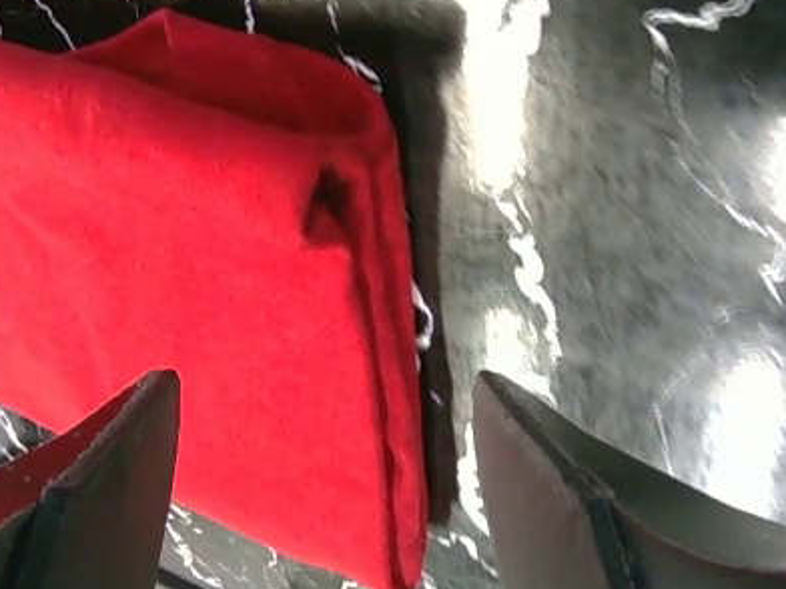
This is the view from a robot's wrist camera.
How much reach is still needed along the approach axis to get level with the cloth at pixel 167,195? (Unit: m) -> 0.063m
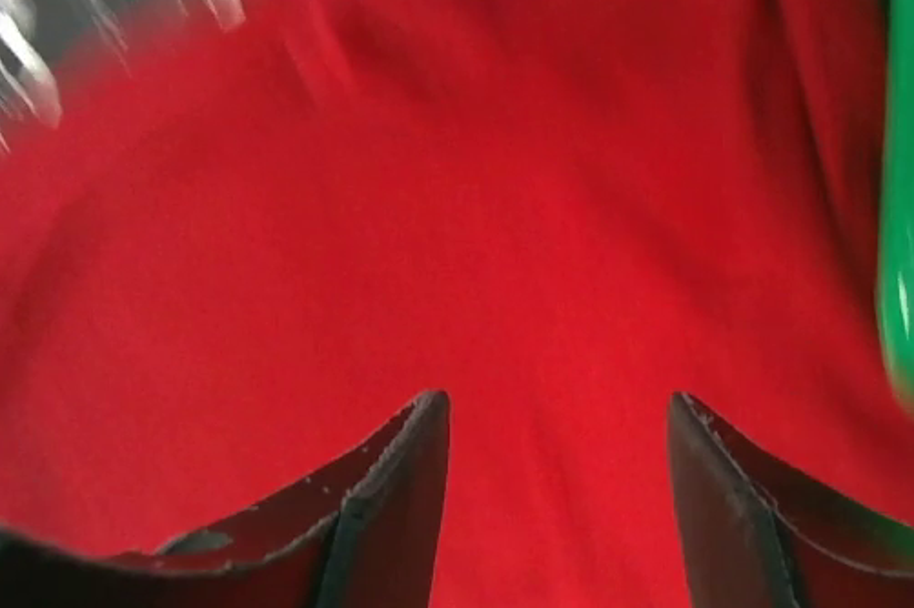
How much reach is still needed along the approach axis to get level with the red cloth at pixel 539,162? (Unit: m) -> 0.154m
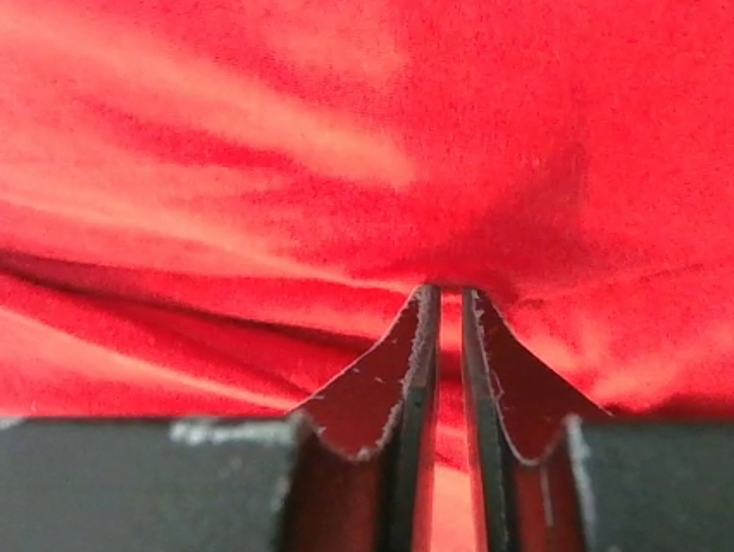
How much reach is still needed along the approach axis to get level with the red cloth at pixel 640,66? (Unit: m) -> 0.017m
